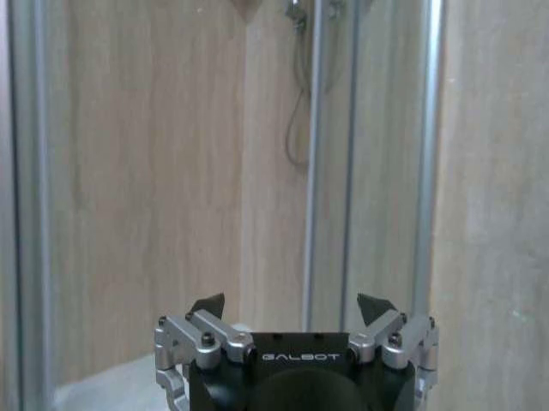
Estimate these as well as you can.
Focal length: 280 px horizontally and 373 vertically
**Estimate how far from the lens pixel (298, 212) is. Report lengths in cm.**
107.8

**checking depth order, pixel (429, 22) or the shower hose near (299, 98) nearer the camera?**
pixel (429, 22)

**Guess how far pixel (395, 31) is from the lens. Report lengths in cm.**
82.2

**How far from the camera would you say pixel (362, 277) is (cm)?**
89.8

**how far away is pixel (27, 324) from the camera in this shot
Report lengths in cm.**
82.5

**What distance separates pixel (44, 390) from the camera (cm)?**
85.4

**Tell me the distance from the viewpoint to pixel (173, 57). Report lengths in cm.**
110.8

